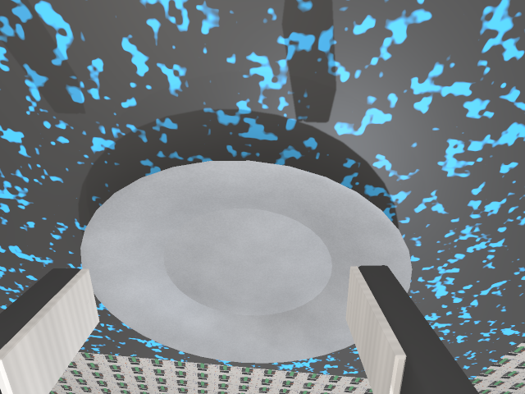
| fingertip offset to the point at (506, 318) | Right 0.172 meters, down 0.082 meters and forward 0.089 meters |
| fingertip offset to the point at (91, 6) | Left 0.043 meters, up 0.085 meters and forward 0.034 meters |
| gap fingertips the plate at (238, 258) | 0.076 meters |
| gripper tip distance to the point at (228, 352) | 0.143 meters |
